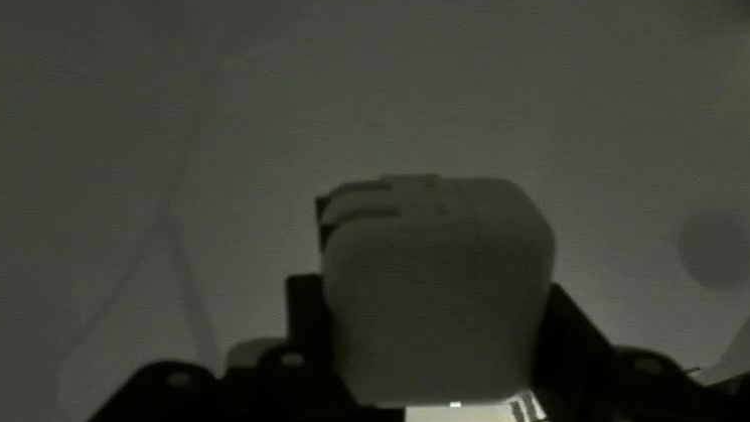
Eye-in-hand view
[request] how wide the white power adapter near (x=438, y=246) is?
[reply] The white power adapter near (x=438, y=246) has a width of 44 mm.
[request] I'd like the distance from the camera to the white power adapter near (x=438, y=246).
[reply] The distance between the lens and the white power adapter near (x=438, y=246) is 139 mm.
